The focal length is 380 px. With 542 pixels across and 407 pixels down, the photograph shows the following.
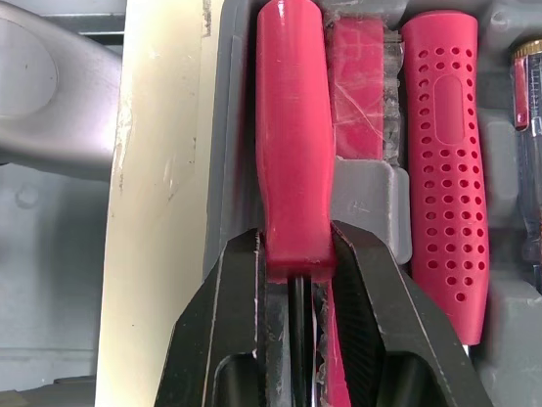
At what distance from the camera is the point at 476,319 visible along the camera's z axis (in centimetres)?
10.9

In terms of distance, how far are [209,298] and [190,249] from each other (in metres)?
0.065

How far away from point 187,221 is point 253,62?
0.184 ft

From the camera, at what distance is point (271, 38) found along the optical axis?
0.348 ft

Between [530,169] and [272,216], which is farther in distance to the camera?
[530,169]

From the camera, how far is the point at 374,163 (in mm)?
113

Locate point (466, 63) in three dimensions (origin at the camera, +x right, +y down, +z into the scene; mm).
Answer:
(59, -43, 119)

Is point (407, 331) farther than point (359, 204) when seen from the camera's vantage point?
No

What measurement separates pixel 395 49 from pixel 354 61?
0.048ft

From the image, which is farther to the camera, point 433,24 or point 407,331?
point 433,24

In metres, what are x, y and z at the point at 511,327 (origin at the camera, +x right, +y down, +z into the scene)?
(0.068, 0.035, 0.109)

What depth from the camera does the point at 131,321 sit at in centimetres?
12.7

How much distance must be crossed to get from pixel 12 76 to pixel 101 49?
63 mm

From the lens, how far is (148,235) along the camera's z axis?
0.131m

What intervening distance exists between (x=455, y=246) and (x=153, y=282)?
9.6 centimetres

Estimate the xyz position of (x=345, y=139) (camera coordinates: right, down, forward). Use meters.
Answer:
(0.022, -0.019, 0.116)

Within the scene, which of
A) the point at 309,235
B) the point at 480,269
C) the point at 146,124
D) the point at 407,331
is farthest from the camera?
the point at 146,124

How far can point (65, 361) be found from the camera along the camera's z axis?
2.456 ft

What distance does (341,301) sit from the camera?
8.4 cm

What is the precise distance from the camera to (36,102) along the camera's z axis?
0.729ft

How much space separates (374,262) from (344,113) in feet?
0.192

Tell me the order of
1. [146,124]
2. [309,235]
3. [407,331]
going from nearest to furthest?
[407,331], [309,235], [146,124]

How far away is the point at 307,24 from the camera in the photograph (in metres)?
0.107
